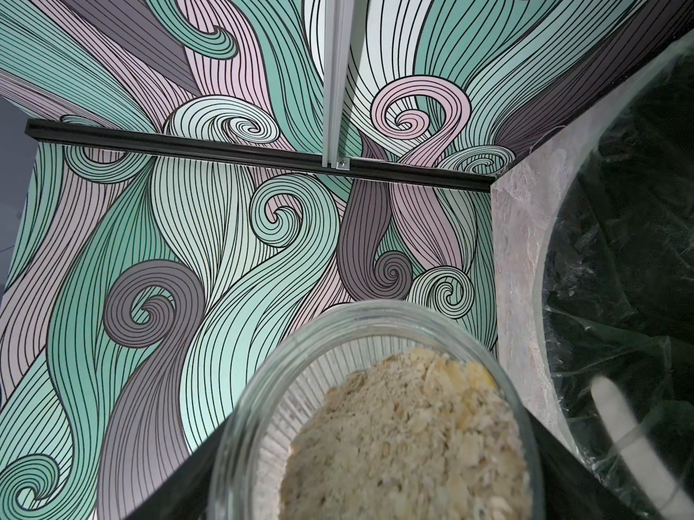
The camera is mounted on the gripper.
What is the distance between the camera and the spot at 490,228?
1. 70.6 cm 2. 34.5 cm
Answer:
1. 70.6 cm
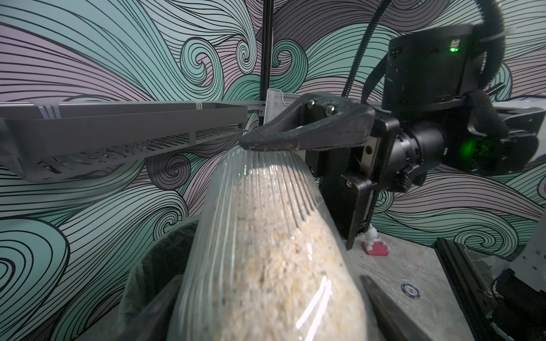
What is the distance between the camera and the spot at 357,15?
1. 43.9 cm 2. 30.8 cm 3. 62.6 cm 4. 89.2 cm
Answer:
3. 62.6 cm
